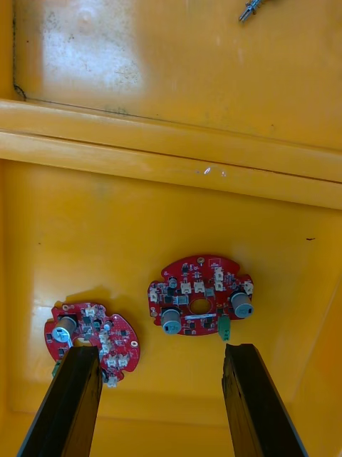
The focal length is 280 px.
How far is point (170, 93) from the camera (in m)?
0.206
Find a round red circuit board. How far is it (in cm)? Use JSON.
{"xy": [181, 284], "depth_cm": 23.8}
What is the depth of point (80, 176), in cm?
22.1
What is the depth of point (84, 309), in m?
0.248
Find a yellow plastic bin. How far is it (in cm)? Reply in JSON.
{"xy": [100, 132], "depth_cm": 15.1}
